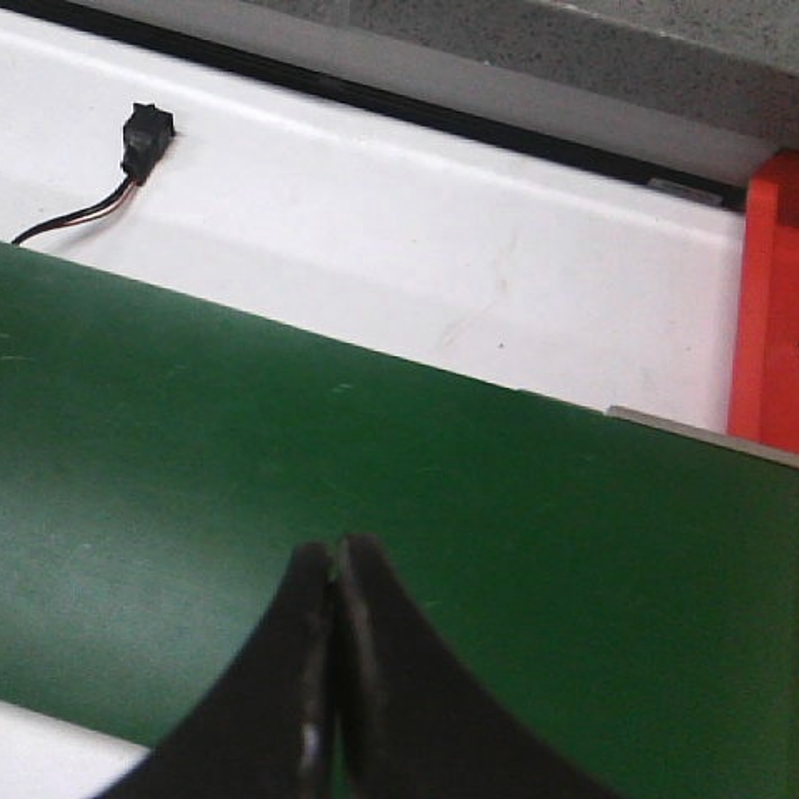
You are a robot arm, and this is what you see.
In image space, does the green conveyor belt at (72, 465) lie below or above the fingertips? above
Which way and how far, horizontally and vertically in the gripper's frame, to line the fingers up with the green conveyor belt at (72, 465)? 3.5in to the left, 2.1in down
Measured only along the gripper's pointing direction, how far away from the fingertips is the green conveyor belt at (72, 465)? approximately 6.0in
